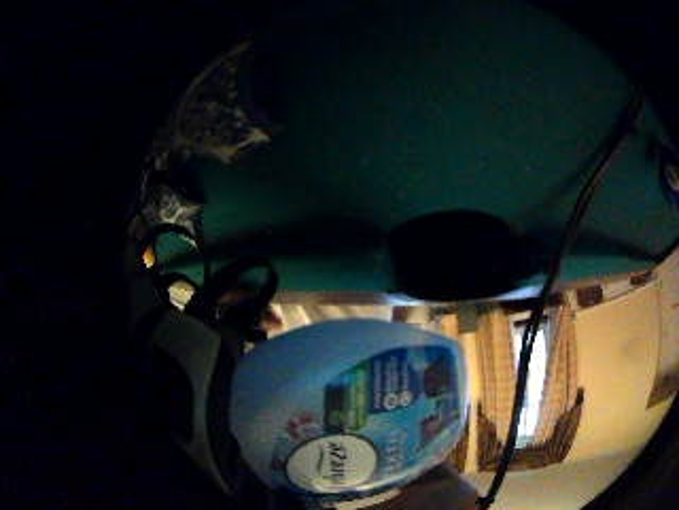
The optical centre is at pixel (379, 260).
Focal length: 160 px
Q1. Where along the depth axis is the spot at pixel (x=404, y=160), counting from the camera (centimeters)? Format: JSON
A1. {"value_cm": 7.0}

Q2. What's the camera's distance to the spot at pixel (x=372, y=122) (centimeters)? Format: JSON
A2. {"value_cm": 5.3}

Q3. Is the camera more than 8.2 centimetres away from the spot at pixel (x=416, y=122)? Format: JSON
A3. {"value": false}

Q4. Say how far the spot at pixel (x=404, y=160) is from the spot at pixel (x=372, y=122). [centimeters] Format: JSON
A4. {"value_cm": 2.4}

